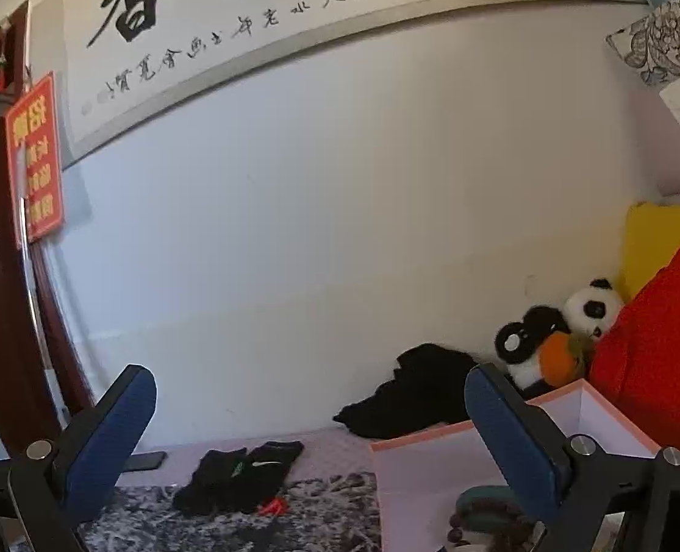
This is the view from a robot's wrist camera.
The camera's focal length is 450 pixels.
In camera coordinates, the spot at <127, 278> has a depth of 89 centimeters.
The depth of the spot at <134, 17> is 82 centimeters.
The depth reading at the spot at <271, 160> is 79 centimeters.
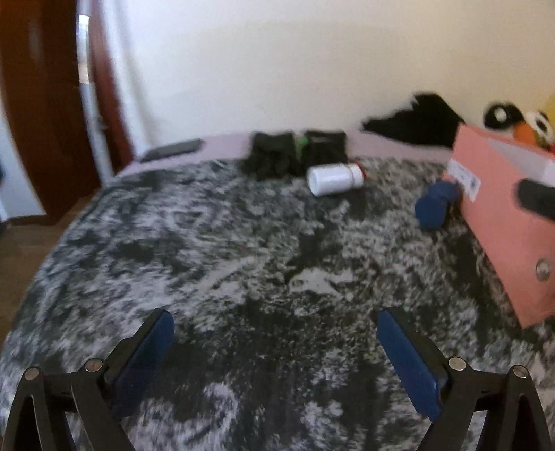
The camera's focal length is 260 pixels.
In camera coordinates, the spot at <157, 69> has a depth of 57 centimeters.
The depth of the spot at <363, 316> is 23 centimeters.
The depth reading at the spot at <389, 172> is 43 centimeters.
